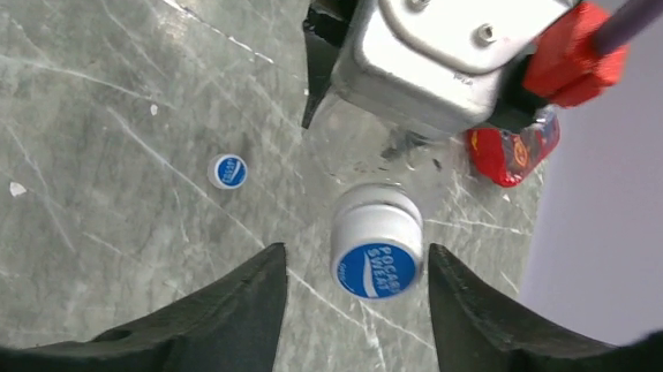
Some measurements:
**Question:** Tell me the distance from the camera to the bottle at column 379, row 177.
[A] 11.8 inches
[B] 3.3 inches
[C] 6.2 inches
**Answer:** C

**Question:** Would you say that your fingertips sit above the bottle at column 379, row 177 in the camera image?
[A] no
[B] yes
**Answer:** A

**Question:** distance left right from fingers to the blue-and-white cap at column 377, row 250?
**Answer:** right 0.3 inches

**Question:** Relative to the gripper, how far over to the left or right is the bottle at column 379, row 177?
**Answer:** right 0.3 inches

